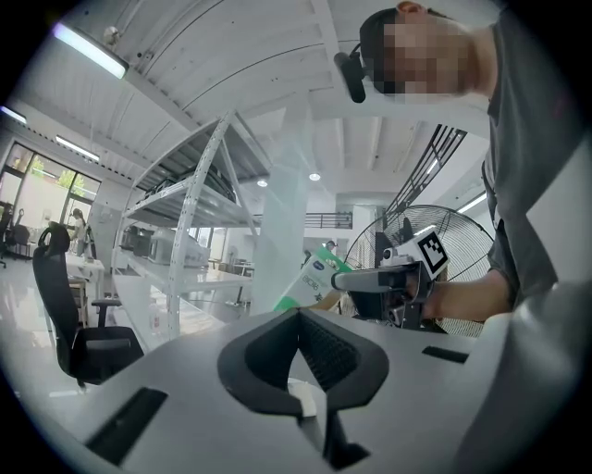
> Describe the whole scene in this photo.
A fisheye view shows a bright indoor workspace with white walls, ceiling lights, metal shelves and a black office chair. On the right, a person in a dark top and a cap has an arm near a device with a black-and-white square marker, close to a green and white item. Dark gripper fingers are in the foreground, and a large round fan stands behind the person's arm.
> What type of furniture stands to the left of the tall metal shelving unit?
A black office chair
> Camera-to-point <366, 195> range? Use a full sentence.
In this image, the depth of point <366, 195> is roughly 5.608 m.
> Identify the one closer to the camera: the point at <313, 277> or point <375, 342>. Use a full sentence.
In this photo, of the point at <313, 277> and point <375, 342>, the one closer to the camera is point <375, 342>.
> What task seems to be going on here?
A person seems to be using a hand-held gripper device to handle a green and white item.
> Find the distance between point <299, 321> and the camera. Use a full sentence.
The estimated depth of point <299, 321> from the camera is 0.097 m.
